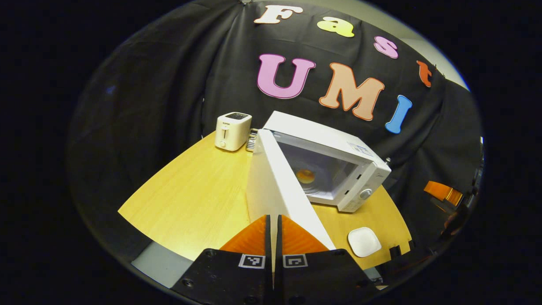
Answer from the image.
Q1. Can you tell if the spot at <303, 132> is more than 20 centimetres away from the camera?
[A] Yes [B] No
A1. A

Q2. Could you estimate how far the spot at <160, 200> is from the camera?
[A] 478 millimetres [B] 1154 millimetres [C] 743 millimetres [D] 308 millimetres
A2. D

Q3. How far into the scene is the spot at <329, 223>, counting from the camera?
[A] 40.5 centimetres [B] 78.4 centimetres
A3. A

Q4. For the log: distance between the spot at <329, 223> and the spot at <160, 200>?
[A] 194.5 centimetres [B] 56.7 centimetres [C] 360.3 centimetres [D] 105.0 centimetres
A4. B

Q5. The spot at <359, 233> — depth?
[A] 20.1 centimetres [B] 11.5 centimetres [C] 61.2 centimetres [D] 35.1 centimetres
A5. D

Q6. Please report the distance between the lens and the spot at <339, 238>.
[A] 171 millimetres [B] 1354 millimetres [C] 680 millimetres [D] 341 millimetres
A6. D

